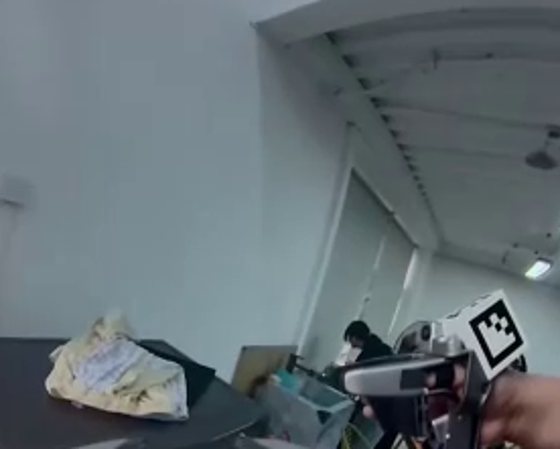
Along the camera's viewing axis, the machine at 43,387 is 1.3 ft out.
Of the point at 27,317 and the point at 185,55, the camera is closer to the point at 27,317.
Along the optical axis, the point at 366,198 is offset behind the point at 128,372 by 9.4 ft.
